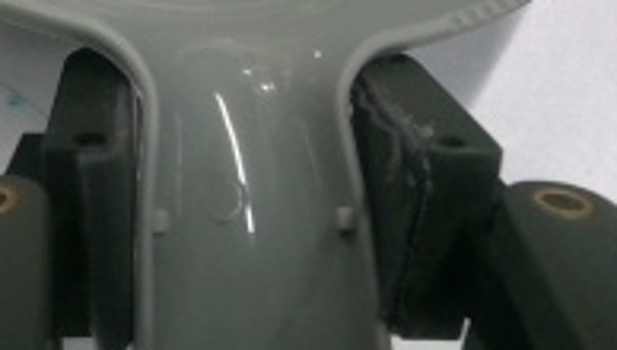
How far away does the point at (x=65, y=125) sit from the point where this was shot?
About 8.1 centimetres
Along the optical axis, what's the offset from the point at (x=7, y=329) to the point at (x=246, y=163)?
About 3.7 centimetres
Estimate the distance that separates the point at (x=7, y=329) and the dustpan handle at (x=249, y=307).
About 3.6 centimetres
